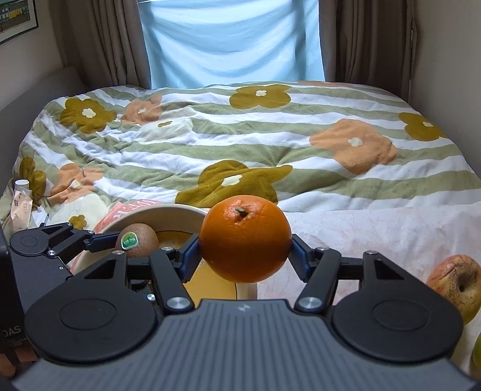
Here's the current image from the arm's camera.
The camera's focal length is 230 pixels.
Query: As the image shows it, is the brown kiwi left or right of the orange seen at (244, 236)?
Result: left
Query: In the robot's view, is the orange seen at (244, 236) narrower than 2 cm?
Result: nope
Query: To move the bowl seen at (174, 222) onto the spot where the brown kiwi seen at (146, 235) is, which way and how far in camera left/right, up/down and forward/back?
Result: 2.3 cm to the left, 1.0 cm down, 2.9 cm back
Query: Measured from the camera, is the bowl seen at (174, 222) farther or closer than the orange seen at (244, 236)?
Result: farther
